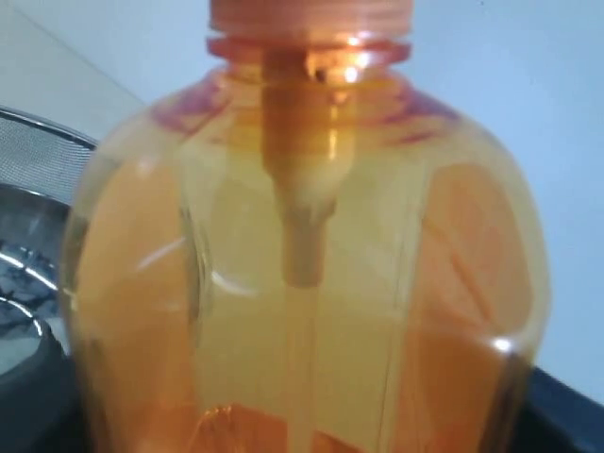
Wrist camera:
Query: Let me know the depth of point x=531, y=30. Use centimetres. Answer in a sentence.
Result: Looking through the camera, point x=531, y=30 is about 38.3 centimetres away.
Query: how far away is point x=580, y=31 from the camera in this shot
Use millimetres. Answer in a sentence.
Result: Point x=580, y=31 appears at a camera distance of 367 millimetres.
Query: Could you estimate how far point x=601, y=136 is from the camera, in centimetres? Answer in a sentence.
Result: From where the picture was taken, point x=601, y=136 is about 37.4 centimetres away.
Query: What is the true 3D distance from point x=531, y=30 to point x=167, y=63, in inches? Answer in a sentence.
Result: The segment joining point x=531, y=30 and point x=167, y=63 has a length of 15.9 inches.
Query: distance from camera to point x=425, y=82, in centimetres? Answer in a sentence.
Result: The distance between the lens and point x=425, y=82 is 43.1 centimetres.
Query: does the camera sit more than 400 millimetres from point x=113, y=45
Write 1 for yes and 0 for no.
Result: 1
